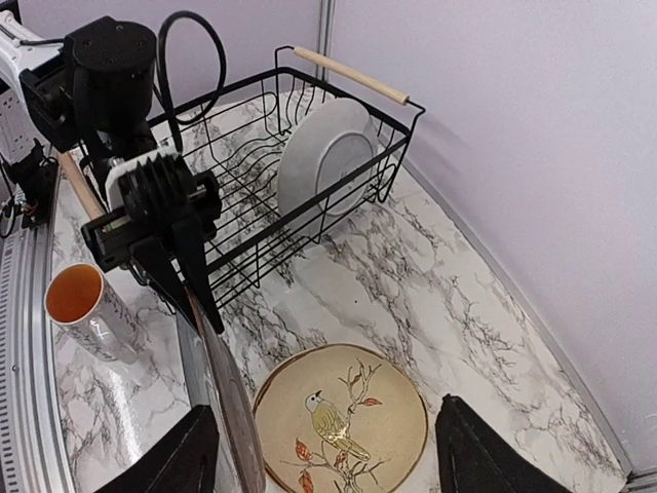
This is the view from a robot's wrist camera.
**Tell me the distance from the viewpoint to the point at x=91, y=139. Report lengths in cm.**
21.5 cm

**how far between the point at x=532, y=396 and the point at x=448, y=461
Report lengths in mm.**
462 mm

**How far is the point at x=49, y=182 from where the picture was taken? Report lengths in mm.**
594 mm

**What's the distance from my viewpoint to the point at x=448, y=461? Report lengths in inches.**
3.2 in

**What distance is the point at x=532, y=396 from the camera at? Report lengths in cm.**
41.8 cm

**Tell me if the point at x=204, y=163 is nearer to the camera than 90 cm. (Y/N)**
Y

